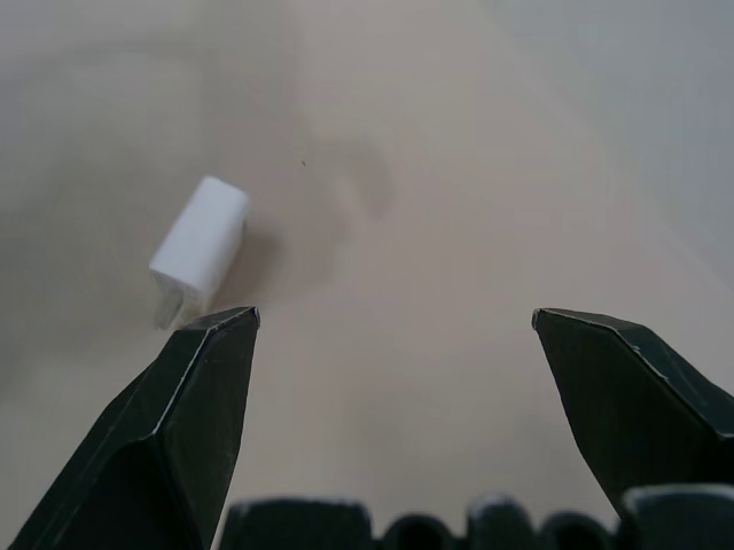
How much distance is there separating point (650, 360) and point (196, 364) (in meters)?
0.068

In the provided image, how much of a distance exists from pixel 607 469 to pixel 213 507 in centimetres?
6.5

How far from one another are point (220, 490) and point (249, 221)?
0.160 m

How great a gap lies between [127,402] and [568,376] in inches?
3.04

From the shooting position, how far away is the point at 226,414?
7.8 cm

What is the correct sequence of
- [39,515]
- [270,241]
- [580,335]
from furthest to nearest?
[270,241] > [580,335] > [39,515]

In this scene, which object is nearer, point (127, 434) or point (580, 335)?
point (127, 434)

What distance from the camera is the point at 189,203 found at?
18.4 centimetres

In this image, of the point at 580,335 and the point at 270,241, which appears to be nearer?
the point at 580,335

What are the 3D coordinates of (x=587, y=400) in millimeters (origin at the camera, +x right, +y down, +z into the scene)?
(41, 23, 81)

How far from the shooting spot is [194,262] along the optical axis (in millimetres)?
176

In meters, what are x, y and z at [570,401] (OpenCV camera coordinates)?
(0.041, 0.025, 0.088)

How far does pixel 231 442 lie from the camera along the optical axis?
3.12 inches

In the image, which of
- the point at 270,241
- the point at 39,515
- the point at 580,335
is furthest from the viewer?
the point at 270,241

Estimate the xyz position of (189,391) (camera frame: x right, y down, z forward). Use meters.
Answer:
(-0.024, 0.017, 0.064)

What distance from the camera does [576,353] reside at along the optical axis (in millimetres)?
85

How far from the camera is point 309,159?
9.65 inches

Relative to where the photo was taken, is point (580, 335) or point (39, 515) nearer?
point (39, 515)

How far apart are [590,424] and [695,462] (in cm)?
2.2

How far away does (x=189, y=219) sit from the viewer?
7.11 inches

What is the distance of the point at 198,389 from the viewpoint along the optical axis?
0.067 m

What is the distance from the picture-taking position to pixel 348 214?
0.783ft

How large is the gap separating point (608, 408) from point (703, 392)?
0.015 metres
